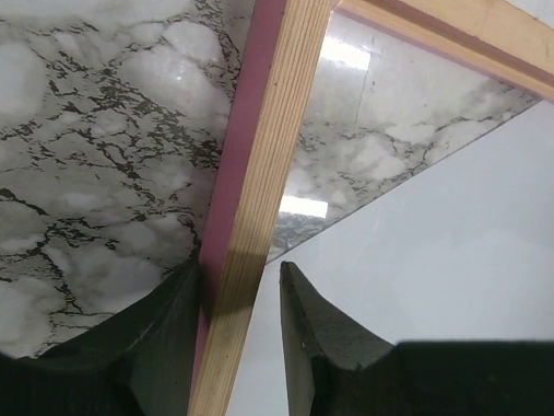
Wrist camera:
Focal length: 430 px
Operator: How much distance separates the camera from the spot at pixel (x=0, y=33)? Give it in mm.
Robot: Roughly 104 mm.
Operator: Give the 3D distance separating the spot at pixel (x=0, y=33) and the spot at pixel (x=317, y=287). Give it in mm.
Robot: Roughly 143 mm.
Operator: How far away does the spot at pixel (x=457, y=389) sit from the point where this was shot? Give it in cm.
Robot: Roughly 3.2 cm.
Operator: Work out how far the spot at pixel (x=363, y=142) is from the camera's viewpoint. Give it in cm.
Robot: Roughly 17.2 cm.
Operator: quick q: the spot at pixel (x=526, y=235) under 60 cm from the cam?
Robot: Yes.
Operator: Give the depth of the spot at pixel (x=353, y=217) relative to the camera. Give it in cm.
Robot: Roughly 18.2 cm.
